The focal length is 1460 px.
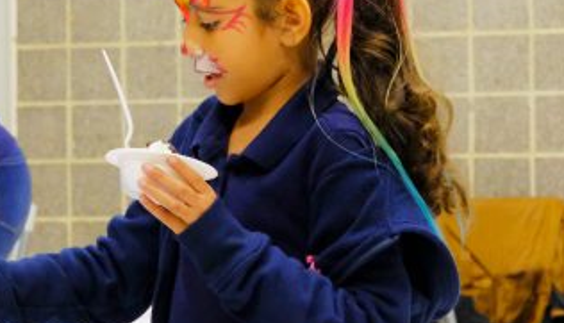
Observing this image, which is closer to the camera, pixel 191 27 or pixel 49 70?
pixel 191 27

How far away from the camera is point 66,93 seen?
194 inches

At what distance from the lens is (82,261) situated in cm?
160

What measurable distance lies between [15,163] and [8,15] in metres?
2.09

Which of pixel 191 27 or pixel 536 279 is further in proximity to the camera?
pixel 536 279

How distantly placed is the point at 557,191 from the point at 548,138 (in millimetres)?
169

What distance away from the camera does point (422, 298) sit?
141 cm

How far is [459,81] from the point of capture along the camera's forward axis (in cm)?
465

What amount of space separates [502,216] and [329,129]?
3073 millimetres

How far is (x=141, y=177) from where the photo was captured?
4.30ft

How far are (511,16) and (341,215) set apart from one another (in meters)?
3.33

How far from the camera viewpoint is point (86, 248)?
1650mm

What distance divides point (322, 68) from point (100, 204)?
11.3 feet

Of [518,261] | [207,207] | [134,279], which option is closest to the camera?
[207,207]

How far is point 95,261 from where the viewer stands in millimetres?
1609

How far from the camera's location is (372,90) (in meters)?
1.50

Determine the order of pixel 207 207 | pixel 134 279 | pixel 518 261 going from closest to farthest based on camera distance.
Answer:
pixel 207 207 → pixel 134 279 → pixel 518 261

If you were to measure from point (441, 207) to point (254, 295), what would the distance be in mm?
316

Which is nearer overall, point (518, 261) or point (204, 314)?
point (204, 314)

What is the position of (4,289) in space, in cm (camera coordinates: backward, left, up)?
(-153, 29, -13)

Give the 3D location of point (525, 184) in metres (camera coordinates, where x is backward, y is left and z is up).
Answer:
(-4.61, -0.76, -0.07)

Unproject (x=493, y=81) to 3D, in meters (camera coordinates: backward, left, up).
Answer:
(-4.63, -0.67, 0.25)

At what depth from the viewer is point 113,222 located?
163 cm
